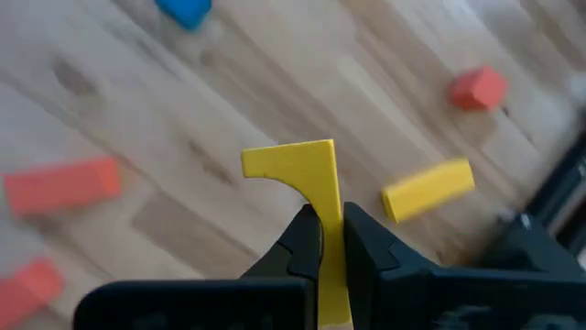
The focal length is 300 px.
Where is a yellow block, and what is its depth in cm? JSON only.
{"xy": [424, 191], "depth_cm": 27.8}
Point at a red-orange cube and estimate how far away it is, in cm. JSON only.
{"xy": [479, 87], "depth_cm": 26.1}
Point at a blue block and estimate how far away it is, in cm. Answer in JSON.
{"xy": [189, 19], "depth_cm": 22.2}
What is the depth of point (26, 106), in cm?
22.2
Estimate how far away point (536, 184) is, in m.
0.33
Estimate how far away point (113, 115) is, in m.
0.23
